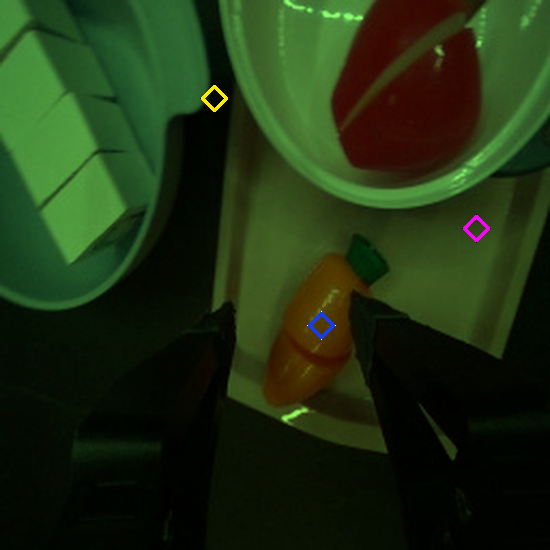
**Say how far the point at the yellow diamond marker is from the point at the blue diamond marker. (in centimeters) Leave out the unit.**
10.6

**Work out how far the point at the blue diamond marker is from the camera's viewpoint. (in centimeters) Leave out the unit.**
16.2

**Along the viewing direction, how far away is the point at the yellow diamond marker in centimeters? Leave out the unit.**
18.0

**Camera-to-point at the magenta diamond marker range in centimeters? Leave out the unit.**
17.1

